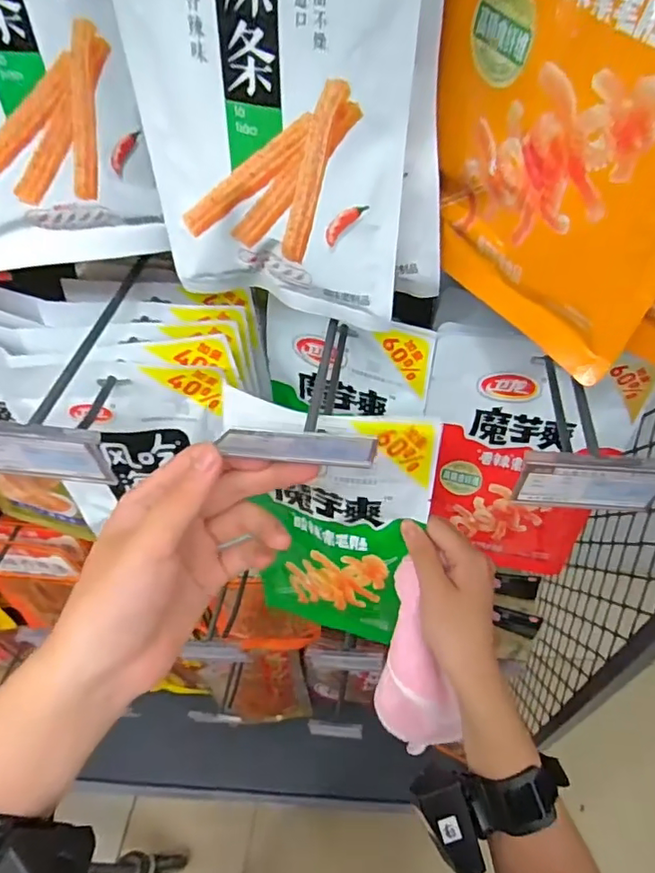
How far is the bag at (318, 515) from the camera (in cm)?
42.3
